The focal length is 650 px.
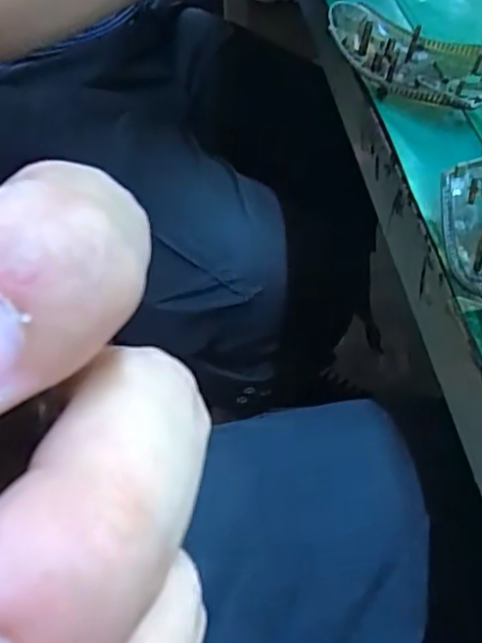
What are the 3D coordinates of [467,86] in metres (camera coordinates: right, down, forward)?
(0.132, -0.137, 0.368)

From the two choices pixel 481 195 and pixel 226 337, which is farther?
pixel 226 337

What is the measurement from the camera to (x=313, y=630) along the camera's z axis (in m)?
0.286

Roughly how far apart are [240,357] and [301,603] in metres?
0.298

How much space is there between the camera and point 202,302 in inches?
21.15

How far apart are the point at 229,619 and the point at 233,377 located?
30.6cm

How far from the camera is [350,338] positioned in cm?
60.3

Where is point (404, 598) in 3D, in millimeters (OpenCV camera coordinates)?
(71, 121, 284)

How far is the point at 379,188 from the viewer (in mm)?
368

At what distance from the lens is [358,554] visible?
28.3cm

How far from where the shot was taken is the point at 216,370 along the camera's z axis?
0.581 meters

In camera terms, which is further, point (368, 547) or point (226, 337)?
point (226, 337)

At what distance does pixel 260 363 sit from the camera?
0.568 m

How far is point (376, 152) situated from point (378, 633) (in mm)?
252

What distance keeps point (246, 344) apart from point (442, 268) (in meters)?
0.285

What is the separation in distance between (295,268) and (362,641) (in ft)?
1.142

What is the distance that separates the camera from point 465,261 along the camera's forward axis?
0.279m

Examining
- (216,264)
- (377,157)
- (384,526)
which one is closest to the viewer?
(384,526)

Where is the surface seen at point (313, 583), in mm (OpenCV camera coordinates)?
(32, 114, 285)

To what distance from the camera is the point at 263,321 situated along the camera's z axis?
544 millimetres

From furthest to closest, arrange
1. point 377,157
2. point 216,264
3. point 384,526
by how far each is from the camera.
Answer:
point 216,264 → point 377,157 → point 384,526

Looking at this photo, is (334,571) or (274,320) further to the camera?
(274,320)

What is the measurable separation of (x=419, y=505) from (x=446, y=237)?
0.121 m
